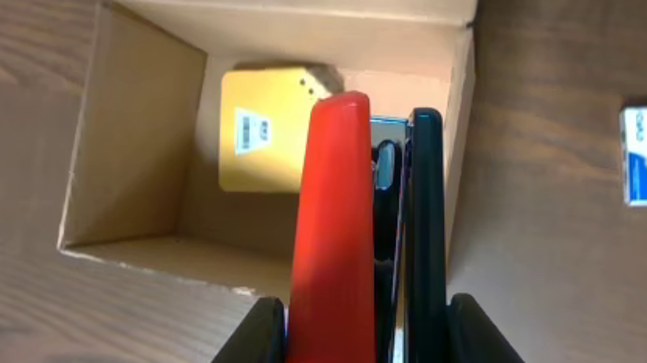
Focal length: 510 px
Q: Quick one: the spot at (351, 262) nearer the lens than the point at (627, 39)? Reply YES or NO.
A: YES
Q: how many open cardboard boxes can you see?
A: There is one open cardboard box.
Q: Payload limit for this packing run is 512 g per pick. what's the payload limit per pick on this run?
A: The limit is 512 g per pick.
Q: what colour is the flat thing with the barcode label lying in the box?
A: yellow
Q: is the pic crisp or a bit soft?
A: a bit soft and blurry
